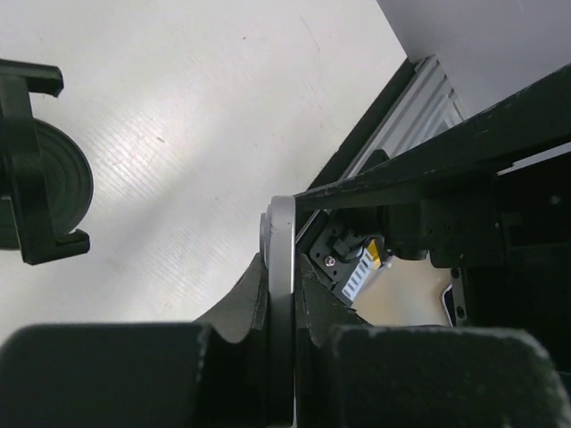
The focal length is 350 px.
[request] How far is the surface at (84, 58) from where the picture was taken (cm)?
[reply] I'd estimate 31.2 centimetres.
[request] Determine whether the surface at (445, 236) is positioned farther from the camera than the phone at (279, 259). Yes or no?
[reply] yes
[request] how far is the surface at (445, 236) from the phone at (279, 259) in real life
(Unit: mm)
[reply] The distance is about 109 millimetres.
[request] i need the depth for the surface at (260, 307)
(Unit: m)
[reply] 0.088 metres or so.
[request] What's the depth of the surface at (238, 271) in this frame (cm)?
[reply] It's about 41.1 centimetres away.
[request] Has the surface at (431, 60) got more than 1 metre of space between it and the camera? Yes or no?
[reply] no
